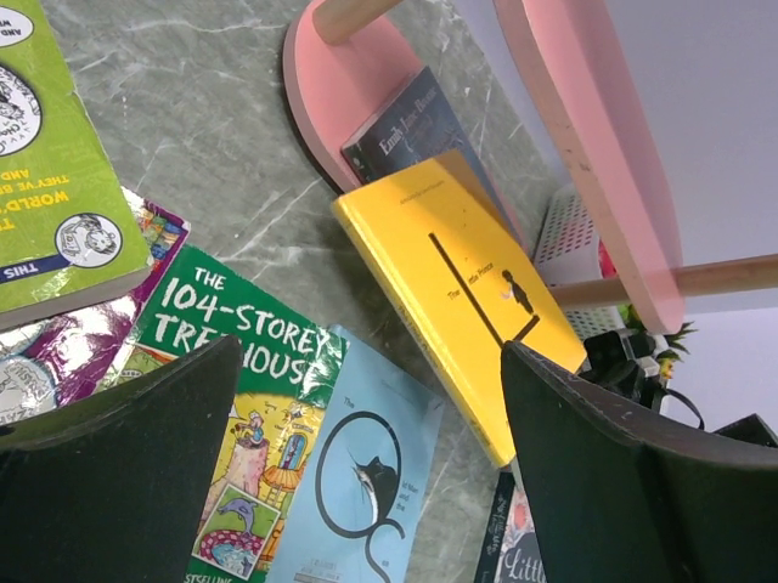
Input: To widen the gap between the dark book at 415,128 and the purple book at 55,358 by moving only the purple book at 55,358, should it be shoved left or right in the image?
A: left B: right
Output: A: left
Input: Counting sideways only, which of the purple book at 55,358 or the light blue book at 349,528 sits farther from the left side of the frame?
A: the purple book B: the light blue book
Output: B: the light blue book
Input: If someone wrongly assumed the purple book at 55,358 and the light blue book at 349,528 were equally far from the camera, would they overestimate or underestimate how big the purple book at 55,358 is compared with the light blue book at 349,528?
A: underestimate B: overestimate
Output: B: overestimate
